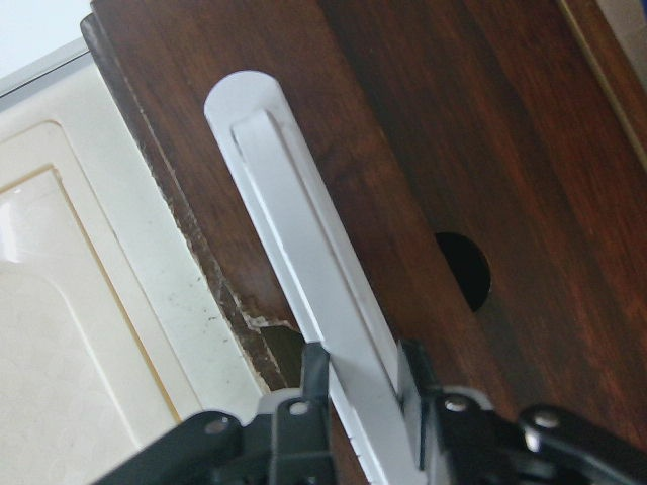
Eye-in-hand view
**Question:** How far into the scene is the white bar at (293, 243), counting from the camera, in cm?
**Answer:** Around 15.3 centimeters.

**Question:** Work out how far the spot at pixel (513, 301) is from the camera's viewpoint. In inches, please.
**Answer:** Around 7.9 inches.

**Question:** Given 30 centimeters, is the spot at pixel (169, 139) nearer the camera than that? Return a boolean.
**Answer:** True

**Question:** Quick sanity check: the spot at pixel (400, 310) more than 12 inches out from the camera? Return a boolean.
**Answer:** False

